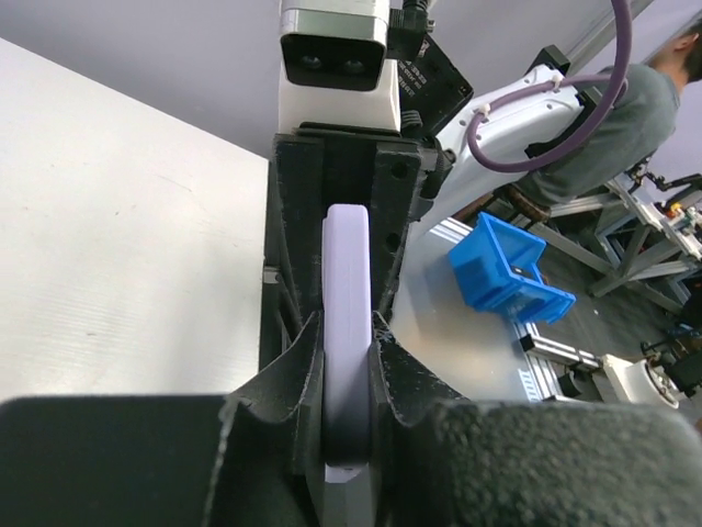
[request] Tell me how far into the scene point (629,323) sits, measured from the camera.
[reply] 391.3 centimetres
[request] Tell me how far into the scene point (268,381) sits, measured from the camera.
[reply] 8.6 centimetres
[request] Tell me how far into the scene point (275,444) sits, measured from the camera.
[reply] 4.7 centimetres
